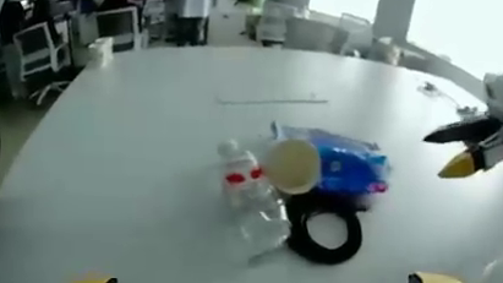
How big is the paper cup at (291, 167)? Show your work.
True span ≈ 6.8 cm
Endpoints: (291, 140), (291, 194)
Span in the image = 194 - 140 = 54 px
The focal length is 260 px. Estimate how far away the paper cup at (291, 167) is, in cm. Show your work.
Distance from the camera = focal length * true span / span in the image = 260 * 6.8 / 54 = 32.7 cm
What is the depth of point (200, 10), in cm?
236.7
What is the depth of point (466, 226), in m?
0.35
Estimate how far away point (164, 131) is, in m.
0.46
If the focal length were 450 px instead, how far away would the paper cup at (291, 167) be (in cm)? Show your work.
Distance from the camera = focal length * true span / span in the image = 450 * 6.8 / 54 = 56.7 cm
